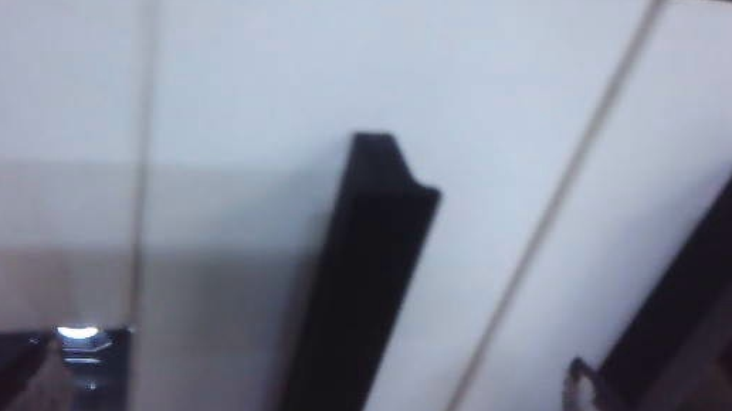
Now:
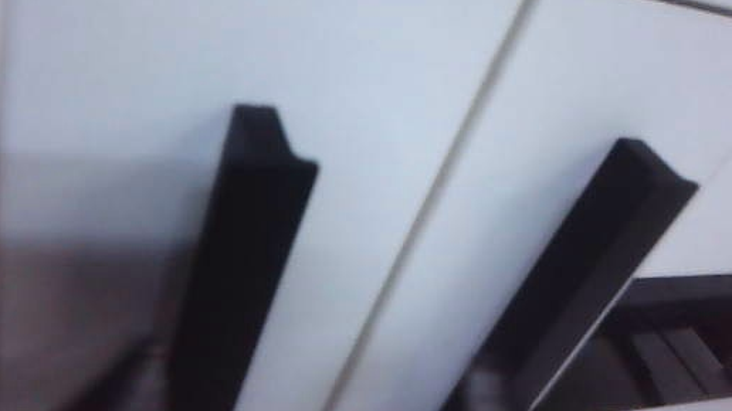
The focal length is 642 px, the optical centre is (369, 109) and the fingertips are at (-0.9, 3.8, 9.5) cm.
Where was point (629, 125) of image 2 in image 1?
out of view
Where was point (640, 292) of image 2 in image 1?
out of view
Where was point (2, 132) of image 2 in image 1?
[147, 148]
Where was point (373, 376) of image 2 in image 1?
[490, 390]
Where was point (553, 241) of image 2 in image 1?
[676, 263]
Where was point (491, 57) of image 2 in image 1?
[609, 77]
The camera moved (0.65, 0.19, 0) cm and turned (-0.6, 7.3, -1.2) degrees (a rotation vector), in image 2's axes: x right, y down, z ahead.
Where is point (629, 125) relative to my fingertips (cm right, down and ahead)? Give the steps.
In image 1: out of view, so can't triangulate
Depth by eye ≈ 11.9 cm
Right of the camera = (x - centre x) × depth / focal length = (629 - 369) × 11.9 / 642 = 4.8 cm
Down from the camera = (y - centre y) × depth / focal length = (125 - 109) × 11.9 / 642 = 0.3 cm
From the fingertips = (right, down, depth) - fingertips = (4.8, 0.3, 11.9) - (-0.9, 3.8, 9.5) = (5.7, -3.5, 2.4) cm
If I closed now, would that point be between the fingertips? no
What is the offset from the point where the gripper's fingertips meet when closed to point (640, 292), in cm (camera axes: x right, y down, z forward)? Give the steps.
In image 1: out of view, so can't triangulate
Depth by eye ≈ 17.1 cm
Right of the camera = (x - centre x) × depth / focal length = (640 - 369) × 17.1 / 642 = 7.2 cm
Down from the camera = (y - centre y) × depth / focal length = (292 - 109) × 17.1 / 642 = 4.9 cm
From the fingertips = (right, down, depth) - fingertips = (7.2, 4.9, 17.1) - (-0.9, 3.8, 9.5) = (8.1, 1.1, 7.6) cm
If I closed now, would that point be between the fingertips? no
